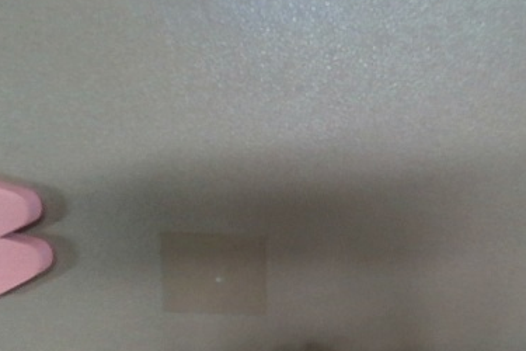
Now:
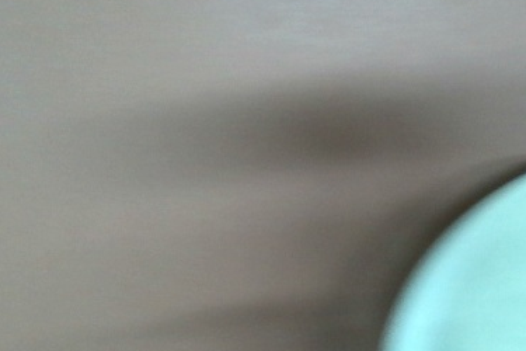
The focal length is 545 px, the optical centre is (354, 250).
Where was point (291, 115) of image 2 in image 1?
out of view
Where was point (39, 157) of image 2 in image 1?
out of view
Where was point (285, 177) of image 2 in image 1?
out of view
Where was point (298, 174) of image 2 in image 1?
out of view
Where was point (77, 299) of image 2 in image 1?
out of view
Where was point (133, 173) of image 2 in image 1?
out of view
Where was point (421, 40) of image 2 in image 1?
out of view
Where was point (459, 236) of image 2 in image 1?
out of view
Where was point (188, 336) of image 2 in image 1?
out of view
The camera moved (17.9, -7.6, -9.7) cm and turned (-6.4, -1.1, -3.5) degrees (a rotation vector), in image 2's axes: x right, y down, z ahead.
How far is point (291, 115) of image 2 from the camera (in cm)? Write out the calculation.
In image 1: out of view, so can't triangulate
Estimated depth: about 21.2 cm
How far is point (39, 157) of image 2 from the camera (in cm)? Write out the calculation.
In image 1: out of view, so can't triangulate
Estimated depth: about 21.8 cm
